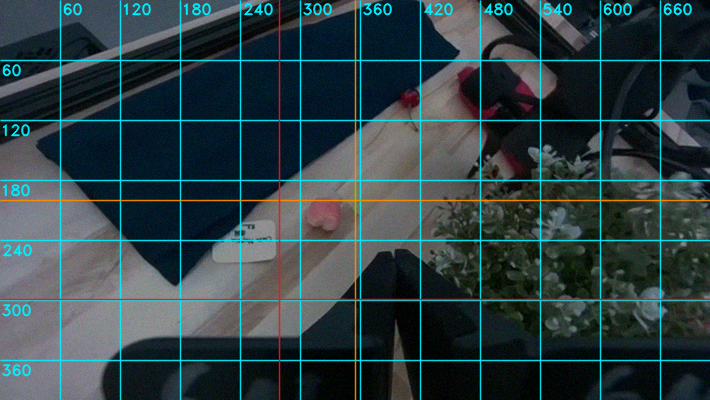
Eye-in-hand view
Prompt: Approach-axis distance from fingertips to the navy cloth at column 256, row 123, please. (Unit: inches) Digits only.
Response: 9.9

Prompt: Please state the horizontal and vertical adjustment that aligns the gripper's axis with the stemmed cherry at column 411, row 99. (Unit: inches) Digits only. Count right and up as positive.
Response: +2.0, +1.0

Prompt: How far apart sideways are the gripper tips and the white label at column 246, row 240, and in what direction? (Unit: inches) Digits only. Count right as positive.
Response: -4.1

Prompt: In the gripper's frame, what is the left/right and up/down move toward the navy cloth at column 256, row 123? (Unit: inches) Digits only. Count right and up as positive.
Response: -4.3, +0.4

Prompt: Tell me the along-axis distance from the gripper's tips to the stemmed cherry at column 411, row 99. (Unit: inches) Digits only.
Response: 13.7

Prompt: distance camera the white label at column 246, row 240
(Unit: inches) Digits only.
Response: 11.7

